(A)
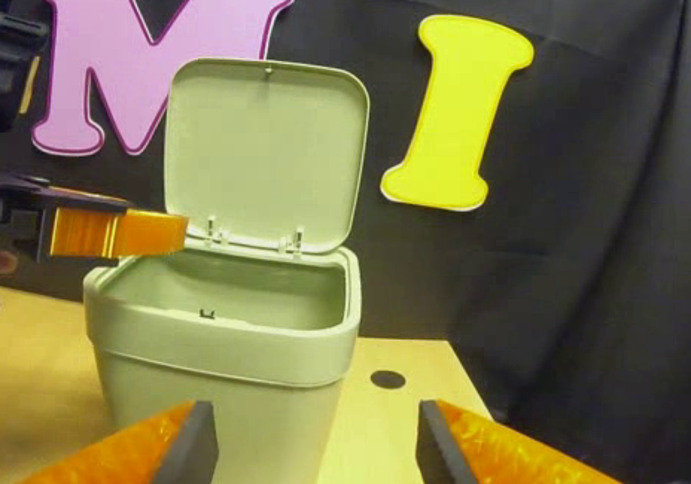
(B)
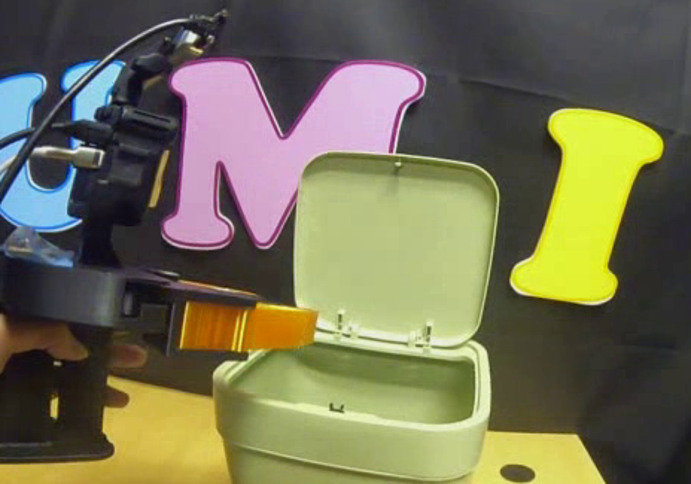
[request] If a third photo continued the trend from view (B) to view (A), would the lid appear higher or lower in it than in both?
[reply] Higher
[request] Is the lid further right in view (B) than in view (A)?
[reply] Yes
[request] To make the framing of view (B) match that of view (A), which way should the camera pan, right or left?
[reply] Right
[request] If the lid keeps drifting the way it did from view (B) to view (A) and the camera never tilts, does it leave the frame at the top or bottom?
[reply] Top
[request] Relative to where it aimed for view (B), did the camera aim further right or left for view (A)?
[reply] Right
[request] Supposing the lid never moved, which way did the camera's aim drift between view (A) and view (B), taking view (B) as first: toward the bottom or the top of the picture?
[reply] The bottom
